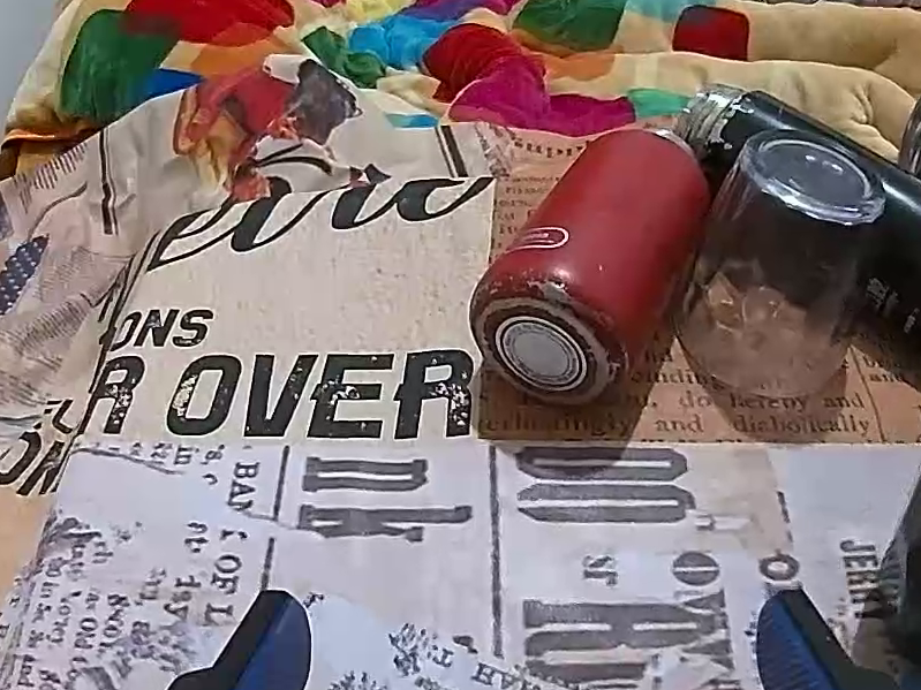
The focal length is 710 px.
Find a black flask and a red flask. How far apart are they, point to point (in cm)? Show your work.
Black flask: pixel (903, 229), depth ≈ 25.4 cm
Red flask: pixel (591, 264), depth ≈ 22.0 cm
Difference across the image ≈ 13.5 cm
Depth difference = 25.4 − 22.0 = 3.4 cm
Distance = √(difference across the image² + depth difference²) = √(13.5² + 3.4²) = 13.9 cm
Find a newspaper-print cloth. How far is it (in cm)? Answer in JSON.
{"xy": [326, 483], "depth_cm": 23.6}
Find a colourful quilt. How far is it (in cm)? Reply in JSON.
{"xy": [349, 10], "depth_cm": 73.3}
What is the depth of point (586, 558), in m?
0.221
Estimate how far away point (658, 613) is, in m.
0.209
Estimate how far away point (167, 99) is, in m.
0.498
